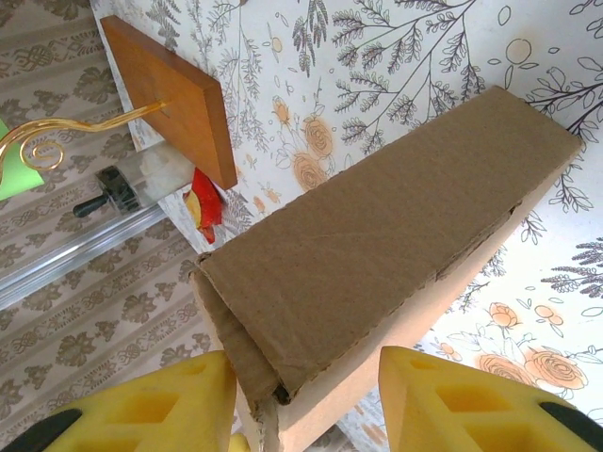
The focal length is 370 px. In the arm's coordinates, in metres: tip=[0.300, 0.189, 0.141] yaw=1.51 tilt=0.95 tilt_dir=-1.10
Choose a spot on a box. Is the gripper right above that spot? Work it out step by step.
Box: pixel (350, 270)
Spot straight below the gripper: (308, 365)
Offset right in the picture ~ -0.006 m (measured parallel to the ground, though from here the point appears right of the landing spot)
Offset up in the picture ~ 0.018 m
Picture right, in the arm's axes = (cos(yaw), sin(yaw)) = (cos(1.51), sin(1.51)) = (0.061, 0.998)
Picture up, in the arm's axes = (-sin(yaw), cos(yaw)) = (-0.998, 0.061)
Move = offset right * picture right + offset up * picture up = -0.006 * (0.061, 0.998) + 0.018 * (-0.998, 0.061) = (-0.018, -0.005) m
Goal = tip + move = (0.300, 0.189) + (-0.018, -0.005) = (0.282, 0.184) m
Distance to move = sqrt((-0.018)**2 + (-0.005)**2) = 0.019 m
Lined up (within 0.02 m)? 0.019 < 0.02, so yes
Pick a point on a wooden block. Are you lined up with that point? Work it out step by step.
Wooden block: pixel (155, 74)
Spot straight below the gripper: (308, 365)
Offset right in the picture ~ -0.344 m
Offset up in the picture ~ -0.085 m (measured parallel to the ground, though from here the point appears above the landing spot)
Picture right, in the arm's axes = (cos(yaw), sin(yaw)) = (cos(1.51), sin(1.51)) = (0.061, 0.998)
Picture up, in the arm's axes = (-sin(yaw), cos(yaw)) = (-0.998, 0.061)
Move = offset right * picture right + offset up * picture up = -0.344 * (0.061, 0.998) + (-0.085) * (-0.998, 0.061) = (0.064, -0.348) m
Goal = tip + move = (0.300, 0.189) + (0.064, -0.348) = (0.364, -0.159) m
Distance to move = sqrt(0.064**2 + (-0.348)**2) = 0.354 m
Lined up (within 0.02 m)? 0.354 >= 0.02, so no
